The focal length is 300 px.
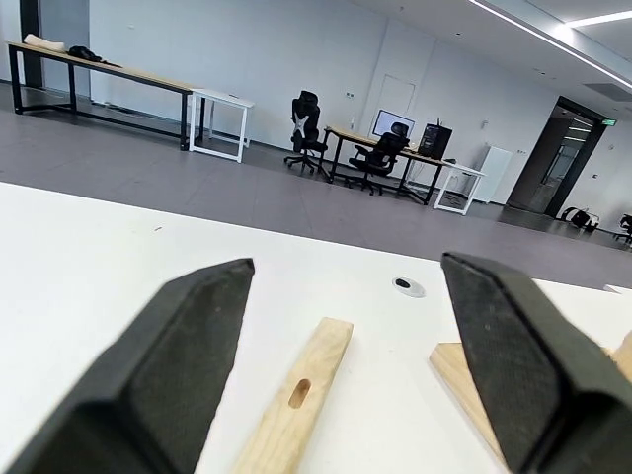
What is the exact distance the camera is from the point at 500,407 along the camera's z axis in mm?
68

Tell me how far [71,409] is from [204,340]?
28 mm

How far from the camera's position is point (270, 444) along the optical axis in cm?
21.2

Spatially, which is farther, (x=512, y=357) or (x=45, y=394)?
(x=45, y=394)

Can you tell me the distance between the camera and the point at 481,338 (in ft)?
0.246

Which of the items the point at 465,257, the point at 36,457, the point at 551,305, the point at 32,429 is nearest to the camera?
the point at 36,457

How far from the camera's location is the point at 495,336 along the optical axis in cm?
6.8

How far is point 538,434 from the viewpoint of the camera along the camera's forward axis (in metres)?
0.055

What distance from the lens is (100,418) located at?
4.5 cm

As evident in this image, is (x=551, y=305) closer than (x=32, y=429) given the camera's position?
Yes

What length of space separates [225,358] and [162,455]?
28 millimetres

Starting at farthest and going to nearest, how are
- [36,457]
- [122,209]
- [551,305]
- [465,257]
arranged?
[122,209] → [465,257] → [551,305] → [36,457]

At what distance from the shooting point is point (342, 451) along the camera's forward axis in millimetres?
235

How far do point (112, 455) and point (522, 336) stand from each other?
7.5 centimetres

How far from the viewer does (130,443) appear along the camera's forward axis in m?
0.049

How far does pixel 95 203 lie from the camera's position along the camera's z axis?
486mm

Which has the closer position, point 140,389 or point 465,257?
point 140,389

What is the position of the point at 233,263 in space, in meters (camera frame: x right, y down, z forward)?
(-0.030, 0.003, 0.089)

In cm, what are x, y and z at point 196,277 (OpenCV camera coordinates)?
(-3.3, 0.6, 7.2)

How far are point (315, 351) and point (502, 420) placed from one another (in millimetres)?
247

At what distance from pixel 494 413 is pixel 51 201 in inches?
24.34

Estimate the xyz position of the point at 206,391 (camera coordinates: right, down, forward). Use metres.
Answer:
(-0.030, 0.033, 0.070)

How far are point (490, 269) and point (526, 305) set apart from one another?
0.55 inches
